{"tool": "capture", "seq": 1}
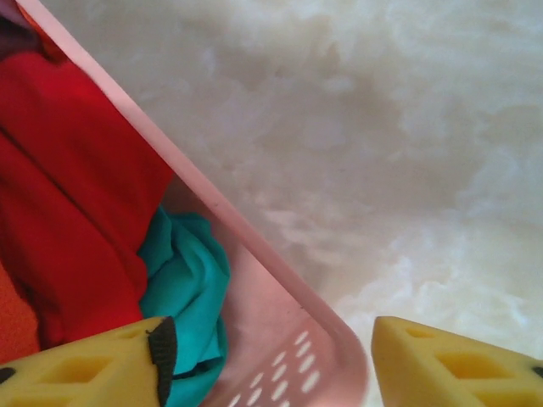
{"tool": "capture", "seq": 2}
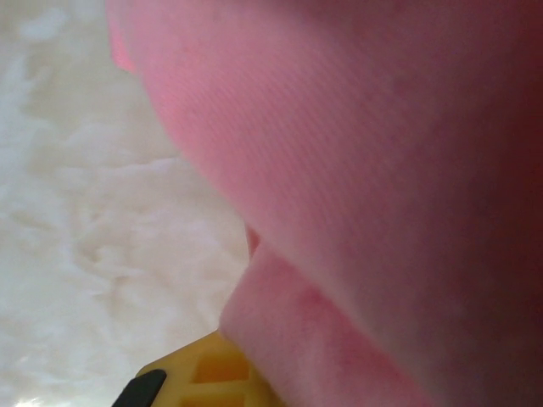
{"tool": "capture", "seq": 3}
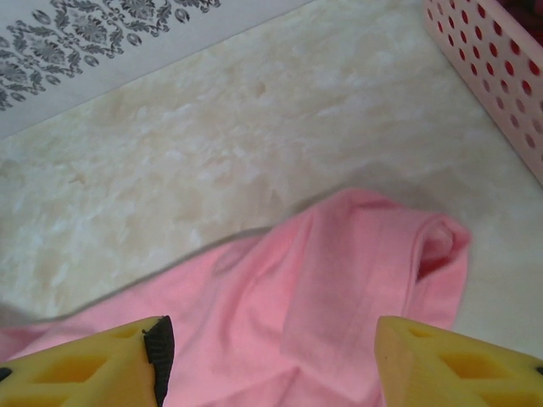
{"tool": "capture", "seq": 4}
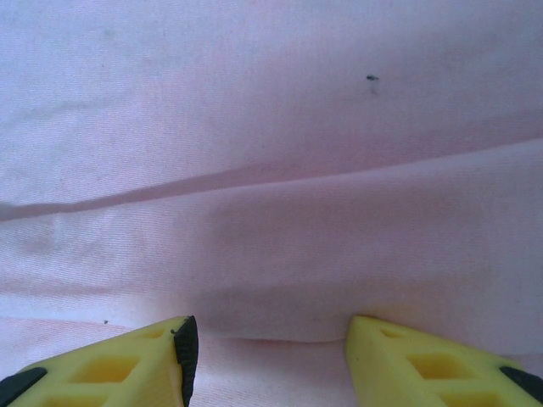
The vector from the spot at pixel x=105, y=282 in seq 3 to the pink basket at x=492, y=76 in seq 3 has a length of 13 inches.
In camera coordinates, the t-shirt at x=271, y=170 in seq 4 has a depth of 4 inches.
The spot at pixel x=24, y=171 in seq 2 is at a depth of 7 inches.
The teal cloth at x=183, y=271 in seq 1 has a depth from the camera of 6 inches.
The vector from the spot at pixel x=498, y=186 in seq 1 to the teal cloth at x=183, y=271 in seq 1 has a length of 7 inches.
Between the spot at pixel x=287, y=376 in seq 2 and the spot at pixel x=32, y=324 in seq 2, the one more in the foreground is the spot at pixel x=287, y=376 in seq 2.
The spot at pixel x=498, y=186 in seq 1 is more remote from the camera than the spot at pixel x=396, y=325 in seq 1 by 4 inches.
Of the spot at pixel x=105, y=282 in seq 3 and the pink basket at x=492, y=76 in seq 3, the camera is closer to the pink basket at x=492, y=76 in seq 3.
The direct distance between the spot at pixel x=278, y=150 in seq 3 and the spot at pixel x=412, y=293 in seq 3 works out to 6 inches.
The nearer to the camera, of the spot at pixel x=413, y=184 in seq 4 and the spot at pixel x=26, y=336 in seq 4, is the spot at pixel x=413, y=184 in seq 4.
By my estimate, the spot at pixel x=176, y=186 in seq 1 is 8 inches from the camera.
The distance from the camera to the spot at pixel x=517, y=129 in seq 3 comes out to 7 inches.
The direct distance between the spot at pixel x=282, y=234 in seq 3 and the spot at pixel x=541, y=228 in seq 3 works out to 6 inches.
